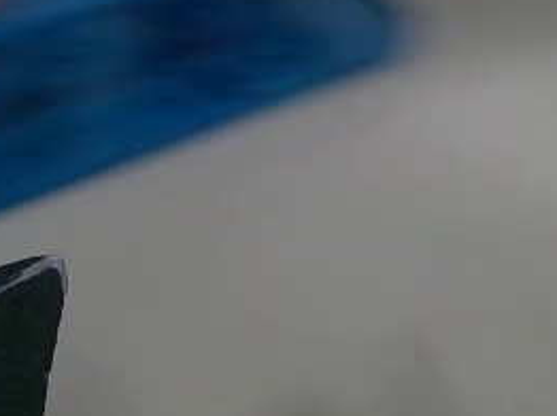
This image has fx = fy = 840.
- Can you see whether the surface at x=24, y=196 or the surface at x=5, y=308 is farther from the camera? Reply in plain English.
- The surface at x=24, y=196 is further away.
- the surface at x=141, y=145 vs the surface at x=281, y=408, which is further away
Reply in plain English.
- The surface at x=141, y=145 is deeper.
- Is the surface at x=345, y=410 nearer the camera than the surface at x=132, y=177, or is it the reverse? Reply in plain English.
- Going with the surface at x=345, y=410.
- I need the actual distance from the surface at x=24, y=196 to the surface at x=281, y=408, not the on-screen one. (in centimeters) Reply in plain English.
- Best guess: 8.2 cm.
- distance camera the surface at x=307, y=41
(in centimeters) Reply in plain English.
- The surface at x=307, y=41 sits about 21.4 cm away.
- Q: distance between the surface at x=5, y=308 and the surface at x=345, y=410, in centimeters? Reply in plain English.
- Approximately 7.9 cm.
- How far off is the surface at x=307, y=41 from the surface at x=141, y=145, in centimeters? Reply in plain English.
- Roughly 5.1 cm in a straight line.
